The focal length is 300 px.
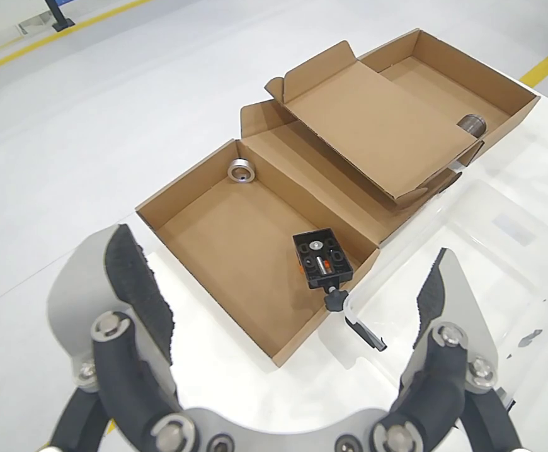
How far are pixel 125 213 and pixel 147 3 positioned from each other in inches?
67.63

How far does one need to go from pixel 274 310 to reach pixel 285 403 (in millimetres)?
124

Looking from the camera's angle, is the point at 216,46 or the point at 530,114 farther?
the point at 216,46

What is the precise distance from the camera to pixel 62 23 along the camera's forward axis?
6.502ft

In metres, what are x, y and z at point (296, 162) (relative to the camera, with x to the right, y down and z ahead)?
(0.038, -0.107, 0.514)

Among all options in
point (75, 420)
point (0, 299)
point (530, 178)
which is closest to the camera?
point (75, 420)

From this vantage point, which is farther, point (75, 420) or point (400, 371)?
point (400, 371)

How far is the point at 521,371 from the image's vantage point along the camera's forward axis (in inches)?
15.06

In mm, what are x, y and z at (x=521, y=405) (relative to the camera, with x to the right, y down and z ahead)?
(331, 240, 361)

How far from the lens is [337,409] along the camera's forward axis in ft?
1.238

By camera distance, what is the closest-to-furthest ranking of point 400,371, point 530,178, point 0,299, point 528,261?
point 400,371 → point 528,261 → point 530,178 → point 0,299

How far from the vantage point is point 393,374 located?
0.394 metres

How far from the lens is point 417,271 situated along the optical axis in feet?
1.513

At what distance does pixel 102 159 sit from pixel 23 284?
0.637m

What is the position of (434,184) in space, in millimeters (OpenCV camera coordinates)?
(258, -67, 472)

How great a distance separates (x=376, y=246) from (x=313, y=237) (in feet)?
0.303

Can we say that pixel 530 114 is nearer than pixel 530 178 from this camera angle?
No

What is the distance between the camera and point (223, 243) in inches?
19.85

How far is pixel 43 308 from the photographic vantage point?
1.110 metres

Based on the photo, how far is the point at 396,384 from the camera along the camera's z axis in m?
0.388

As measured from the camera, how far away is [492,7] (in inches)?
79.11

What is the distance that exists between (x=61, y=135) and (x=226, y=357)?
5.358 feet

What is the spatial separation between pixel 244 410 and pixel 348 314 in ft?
0.616
